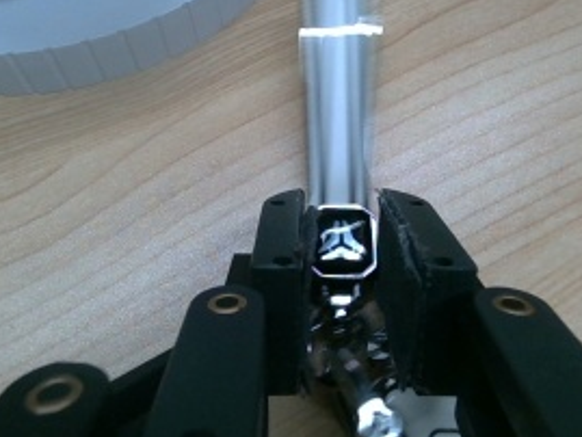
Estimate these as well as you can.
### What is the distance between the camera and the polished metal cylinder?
10.9 cm.

